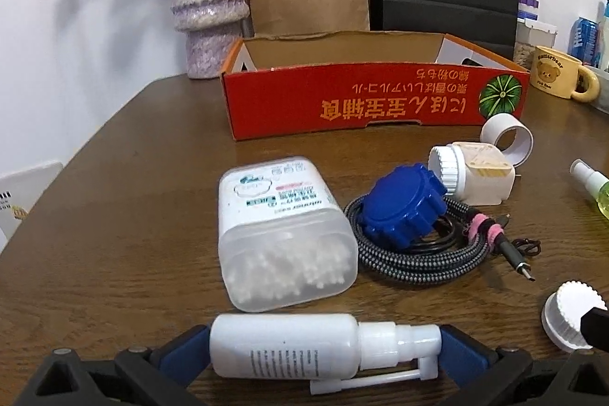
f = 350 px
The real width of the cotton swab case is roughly 6 centimetres.
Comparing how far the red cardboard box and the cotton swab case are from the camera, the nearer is the cotton swab case.
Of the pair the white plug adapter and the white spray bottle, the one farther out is the white plug adapter.
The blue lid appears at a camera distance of 18 centimetres.
